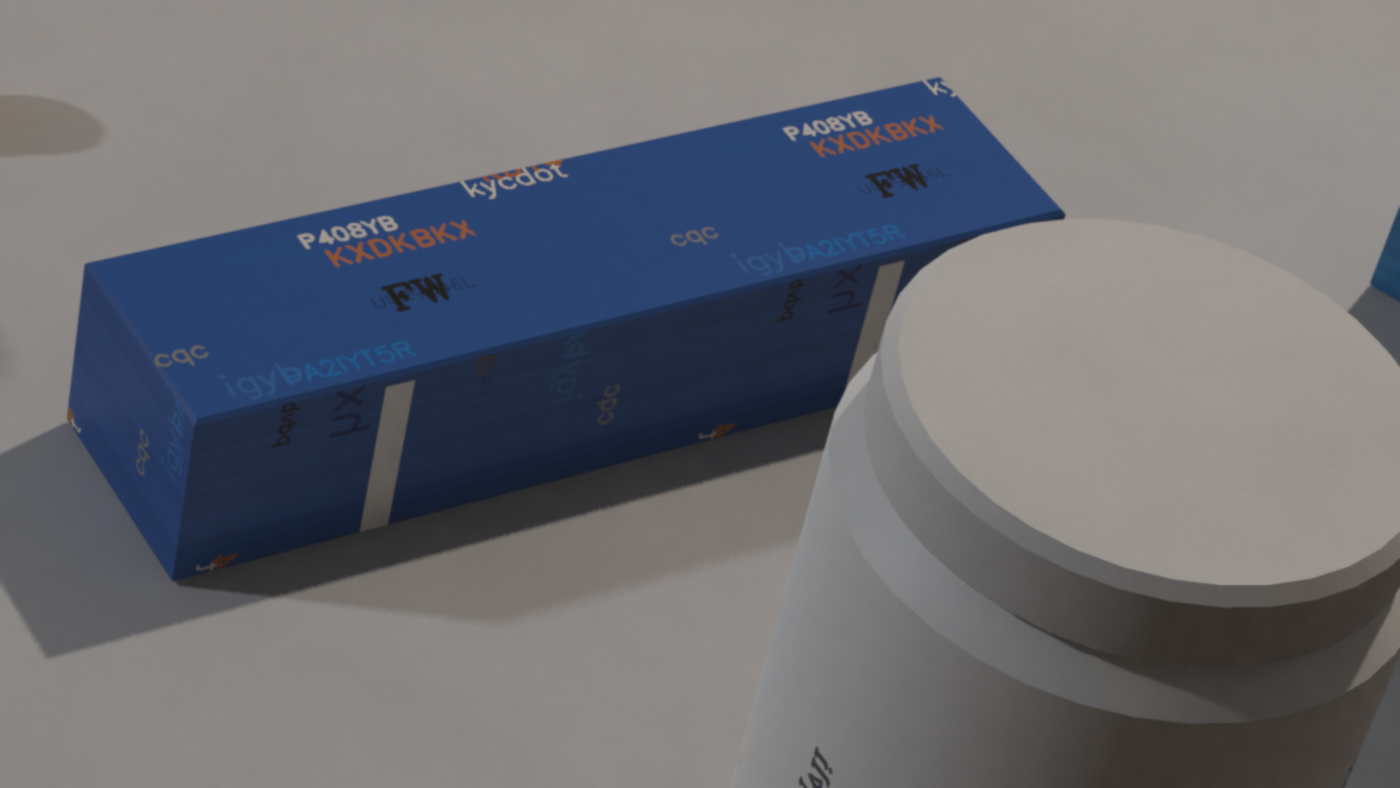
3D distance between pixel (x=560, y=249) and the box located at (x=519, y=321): 2 cm.
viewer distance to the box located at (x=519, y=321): 71 cm.
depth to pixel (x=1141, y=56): 87 cm.
